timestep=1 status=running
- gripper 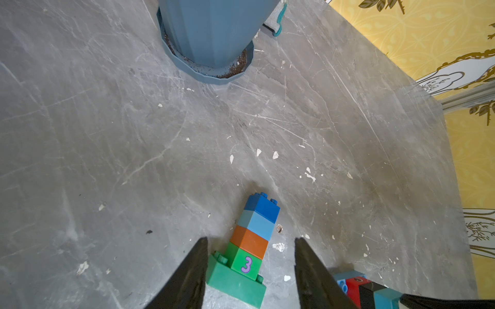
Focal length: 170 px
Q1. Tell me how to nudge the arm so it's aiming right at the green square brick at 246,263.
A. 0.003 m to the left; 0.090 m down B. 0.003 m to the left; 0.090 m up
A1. A

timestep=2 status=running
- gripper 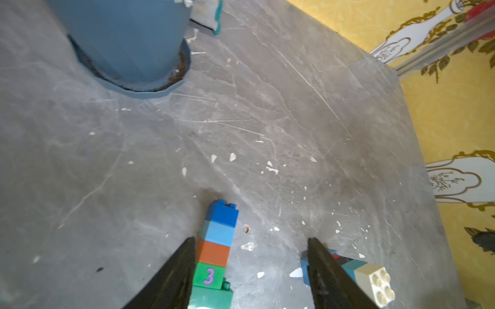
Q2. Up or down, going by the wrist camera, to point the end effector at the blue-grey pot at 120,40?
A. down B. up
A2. B

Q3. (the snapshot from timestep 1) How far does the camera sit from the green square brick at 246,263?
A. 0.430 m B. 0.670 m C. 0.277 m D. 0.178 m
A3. D

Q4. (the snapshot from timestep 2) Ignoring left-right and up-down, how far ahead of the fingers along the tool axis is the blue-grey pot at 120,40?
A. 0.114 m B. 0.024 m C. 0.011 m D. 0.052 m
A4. A

